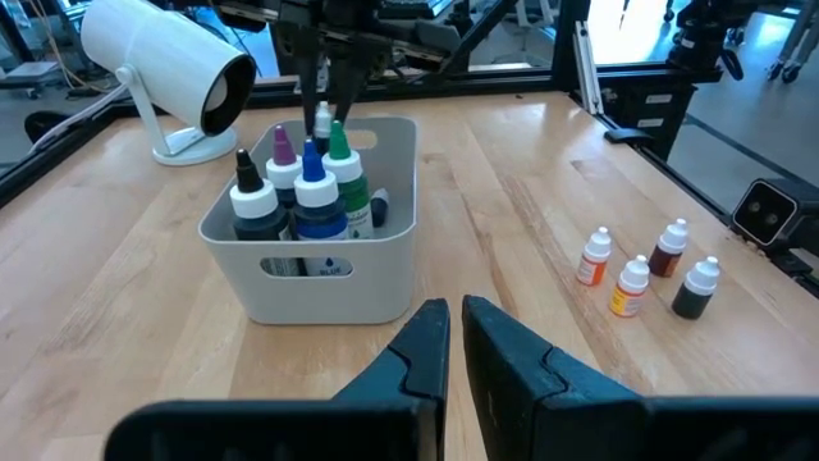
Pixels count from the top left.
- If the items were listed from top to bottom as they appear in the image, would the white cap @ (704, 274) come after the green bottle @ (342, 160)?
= yes
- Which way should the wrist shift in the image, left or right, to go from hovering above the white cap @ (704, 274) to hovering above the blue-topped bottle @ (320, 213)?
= left
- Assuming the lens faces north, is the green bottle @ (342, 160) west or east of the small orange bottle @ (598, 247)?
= west
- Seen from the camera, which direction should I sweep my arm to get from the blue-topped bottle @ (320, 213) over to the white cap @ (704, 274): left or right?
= right
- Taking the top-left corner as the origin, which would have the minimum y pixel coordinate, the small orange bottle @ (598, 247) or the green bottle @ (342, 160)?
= the green bottle
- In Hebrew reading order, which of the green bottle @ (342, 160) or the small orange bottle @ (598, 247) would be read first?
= the small orange bottle
